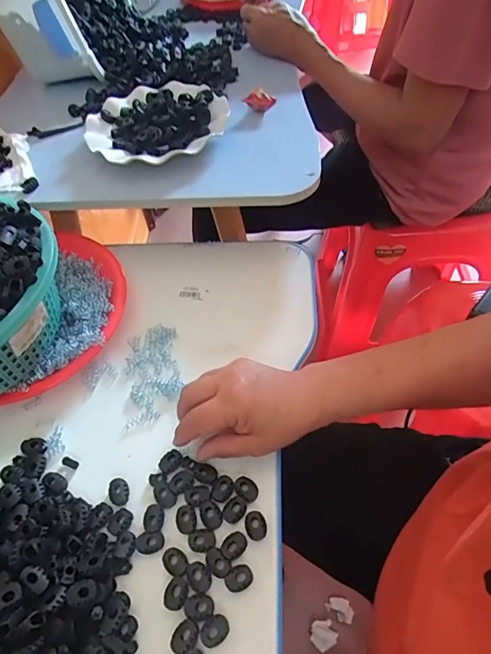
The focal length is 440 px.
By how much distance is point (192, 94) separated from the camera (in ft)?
2.049

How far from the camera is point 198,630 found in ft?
1.045

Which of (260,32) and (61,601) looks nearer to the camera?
(61,601)

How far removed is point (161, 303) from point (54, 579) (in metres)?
0.281

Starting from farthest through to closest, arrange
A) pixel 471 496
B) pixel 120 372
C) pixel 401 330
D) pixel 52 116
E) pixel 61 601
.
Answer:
pixel 401 330 > pixel 52 116 > pixel 120 372 > pixel 471 496 > pixel 61 601

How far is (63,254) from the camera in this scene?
0.553 m

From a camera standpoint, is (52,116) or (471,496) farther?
(52,116)

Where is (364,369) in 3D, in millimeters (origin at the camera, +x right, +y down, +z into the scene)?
(103, 37, 378)

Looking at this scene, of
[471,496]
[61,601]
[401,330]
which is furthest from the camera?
[401,330]

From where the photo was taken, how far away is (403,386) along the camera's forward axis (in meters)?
0.371

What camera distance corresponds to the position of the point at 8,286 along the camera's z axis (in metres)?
0.361

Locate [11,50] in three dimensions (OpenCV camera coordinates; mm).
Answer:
(-372, -441, 694)

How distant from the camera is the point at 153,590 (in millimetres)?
336

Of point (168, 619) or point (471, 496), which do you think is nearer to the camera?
point (168, 619)

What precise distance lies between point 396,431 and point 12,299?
425 mm

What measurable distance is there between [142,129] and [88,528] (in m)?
0.479

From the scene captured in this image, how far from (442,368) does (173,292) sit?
0.301 meters

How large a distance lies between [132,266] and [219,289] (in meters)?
0.111

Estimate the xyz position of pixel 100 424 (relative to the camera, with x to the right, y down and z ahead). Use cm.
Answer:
(-14.1, 9.5, 42.3)

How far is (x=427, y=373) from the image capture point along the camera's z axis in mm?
369

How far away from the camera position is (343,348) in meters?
1.078

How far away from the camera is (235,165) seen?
1.915 ft

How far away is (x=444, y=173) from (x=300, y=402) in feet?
1.726
